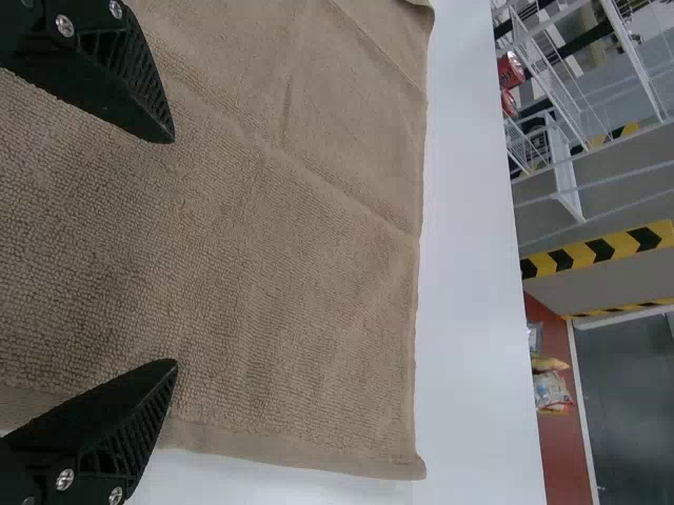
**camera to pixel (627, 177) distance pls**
76.7 inches

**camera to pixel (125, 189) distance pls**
8.2 inches

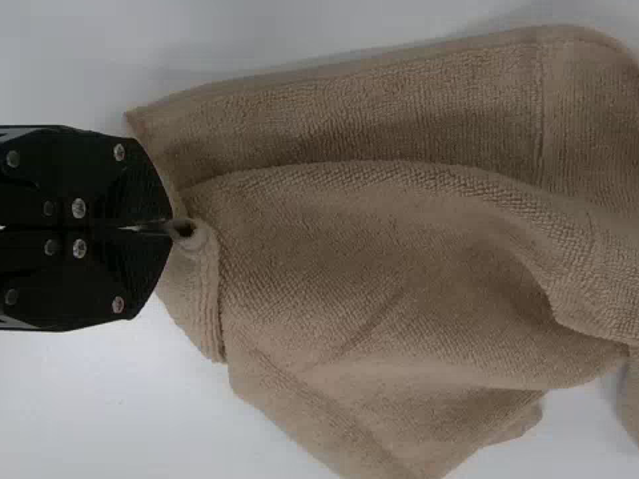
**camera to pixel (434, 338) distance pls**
10.1 inches

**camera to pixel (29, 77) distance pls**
9.3 inches

